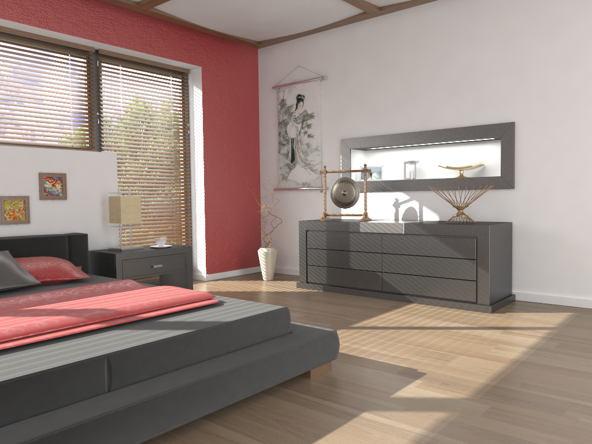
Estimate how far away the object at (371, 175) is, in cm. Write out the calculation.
Opposite edges: (360, 174), (382, 174)
Physical span ≈ 21.0 cm
Apparent span = 382 - 360 = 22 px
Focal length ≈ 510 px
Depth = focal length * physical span / apparent span = 510 * 21.0 / 22 = 486.8 cm
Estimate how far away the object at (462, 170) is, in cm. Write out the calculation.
Opposite edges: (440, 167), (484, 165)
Physical span ≈ 37.7 cm
Apparent span = sqrt((484 - 440)^2 + (167 - 165)^2) = 44 px
Depth = focal length * physical span / apparent span = 510 * 37.7 / 44 = 437.0 cm
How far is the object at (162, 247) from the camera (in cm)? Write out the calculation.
Opposite edges: (149, 246), (172, 245)
Physical span ≈ 18.6 cm
Apparent span = sqrt((172 - 149)^2 + (246 - 245)^2) = 23 px
Depth = focal length * physical span / apparent span = 510 * 18.6 / 23 = 412.4 cm
